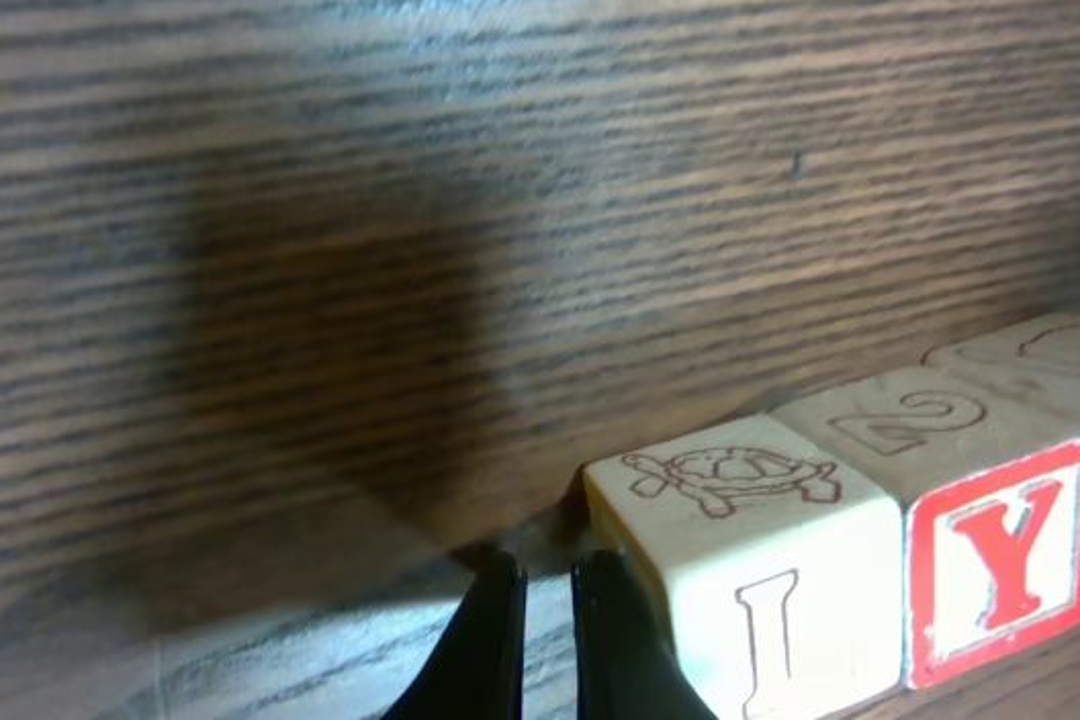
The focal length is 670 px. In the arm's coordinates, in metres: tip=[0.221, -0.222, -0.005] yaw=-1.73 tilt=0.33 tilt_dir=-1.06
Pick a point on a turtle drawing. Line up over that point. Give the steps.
Turtle drawing: at (714, 475)
Spot straight below the gripper: (525, 564)
Error right in the image: about 0.022 m
Error up in the image: about 0.019 m
Image right, in the arm's axes = (cos(yaw), sin(yaw)) = (cos(-1.73), sin(-1.73)) = (-0.159, -0.987)
Image up, in the arm's axes = (-sin(yaw), cos(yaw)) = (0.987, -0.159)
Move = error right * image right + error up * image up = 0.022 * (-0.159, -0.987) + 0.019 * (0.987, -0.159) = (0.015, -0.025) m
New position = tip + move = (0.221, -0.222) + (0.015, -0.025) = (0.236, -0.247) m
Distance to move = sqrt(0.015^2 + (-0.025)^2) = 0.029 m
Lined up to begin with (within 0.02 m)? 0.029 >= 0.02, so no
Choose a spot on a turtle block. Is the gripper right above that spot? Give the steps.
Turtle block: at (747, 522)
Spot straight below the gripper: (525, 564)
Error right in the image: about 0.021 m
Error up in the image: about 0.018 m
Image right, in the arm's axes = (cos(yaw), sin(yaw)) = (cos(-1.73), sin(-1.73)) = (-0.159, -0.987)
Image up, in the arm's axes = (-sin(yaw), cos(yaw)) = (0.987, -0.159)
Move = error right * image right + error up * image up = 0.021 * (-0.159, -0.987) + 0.018 * (0.987, -0.159) = (0.014, -0.024) m
New position = tip + move = (0.221, -0.222) + (0.014, -0.024) = (0.235, -0.246) m
Distance to move = sqrt(0.014^2 + (-0.024)^2) = 0.028 m
Lined up (within 0.02 m)? 0.028 >= 0.02, so no
